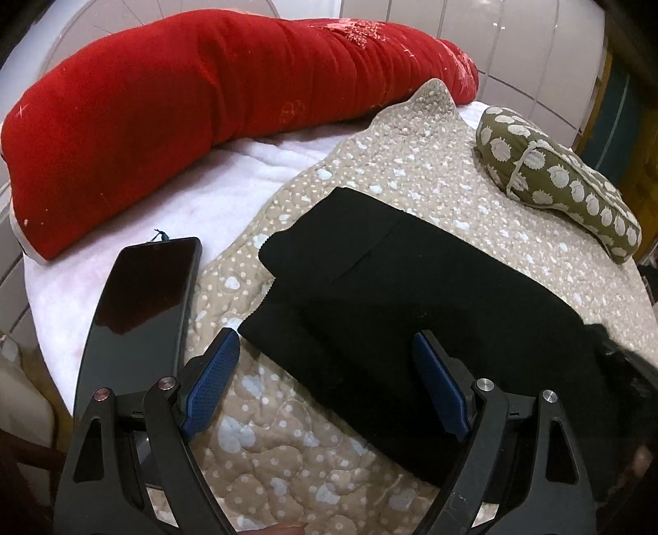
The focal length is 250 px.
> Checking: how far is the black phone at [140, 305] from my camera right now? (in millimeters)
About 121 mm.
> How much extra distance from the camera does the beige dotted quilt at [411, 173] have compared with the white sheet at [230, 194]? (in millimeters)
About 57 mm.
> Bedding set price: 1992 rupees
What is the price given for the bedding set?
The bedding set is priced at 1992 rupees.
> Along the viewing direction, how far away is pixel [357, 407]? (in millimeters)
About 105 mm.
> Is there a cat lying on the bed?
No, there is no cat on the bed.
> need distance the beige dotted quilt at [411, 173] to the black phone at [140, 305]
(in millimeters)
About 291 mm.
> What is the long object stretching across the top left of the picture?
It is a long red padded roll that looks like a rolled-up blanket or a bolster.
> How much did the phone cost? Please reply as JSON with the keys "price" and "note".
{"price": null, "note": "The photo can't show what the phone cost."}
